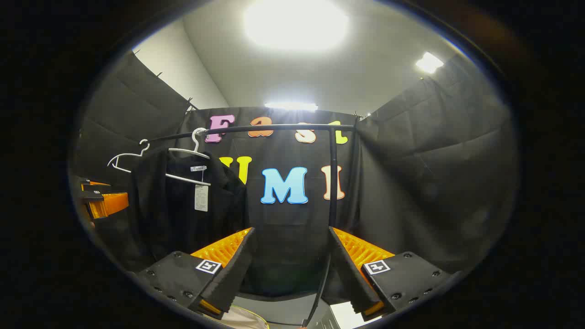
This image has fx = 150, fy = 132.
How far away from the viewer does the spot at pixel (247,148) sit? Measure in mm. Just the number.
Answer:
1186
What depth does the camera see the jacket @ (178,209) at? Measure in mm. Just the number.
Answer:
336
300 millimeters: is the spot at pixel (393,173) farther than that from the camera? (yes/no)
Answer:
Yes
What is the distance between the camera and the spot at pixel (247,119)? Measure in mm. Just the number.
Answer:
1281
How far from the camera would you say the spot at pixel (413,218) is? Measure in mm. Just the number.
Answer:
552
